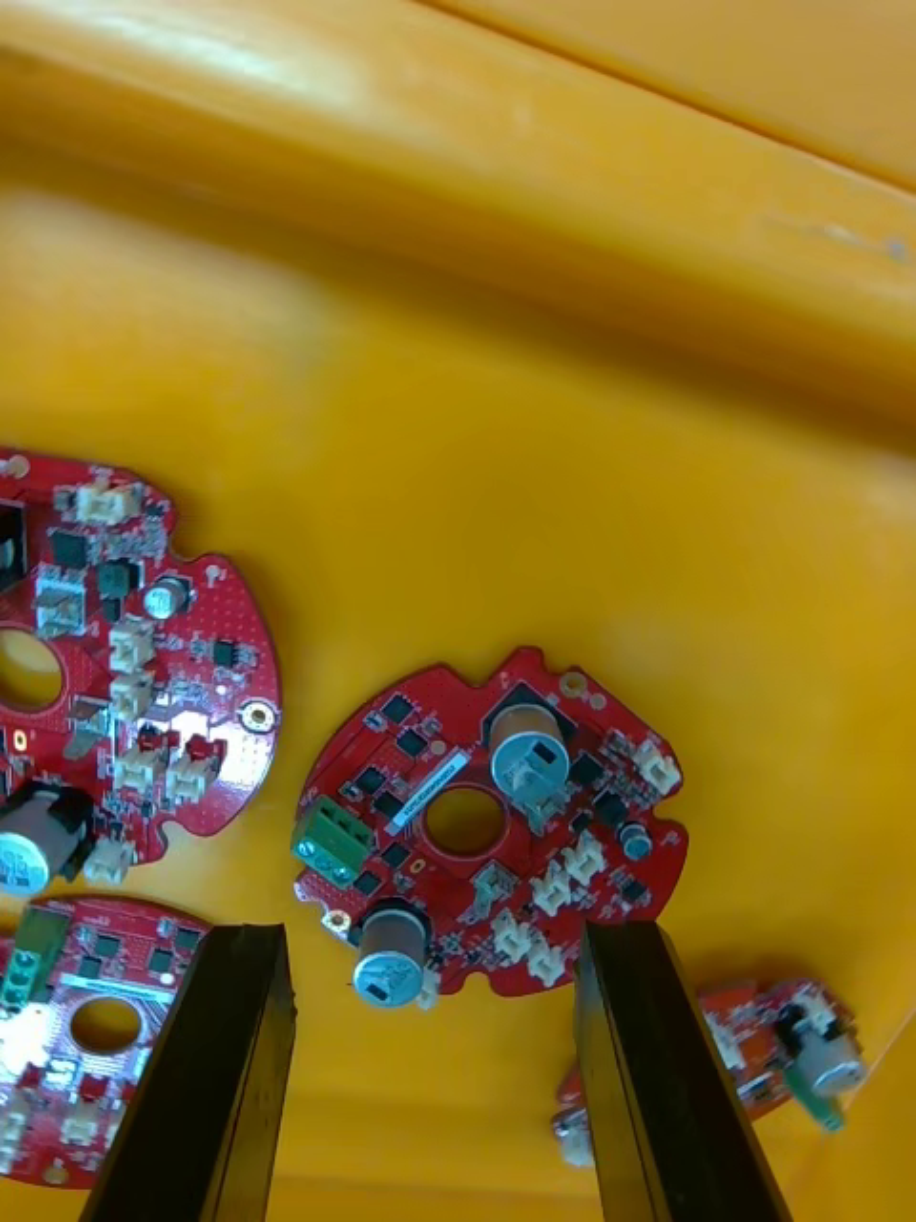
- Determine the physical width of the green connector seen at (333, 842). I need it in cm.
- 2 cm
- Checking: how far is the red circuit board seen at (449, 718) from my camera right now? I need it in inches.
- 7 in
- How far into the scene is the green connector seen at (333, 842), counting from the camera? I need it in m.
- 0.16 m
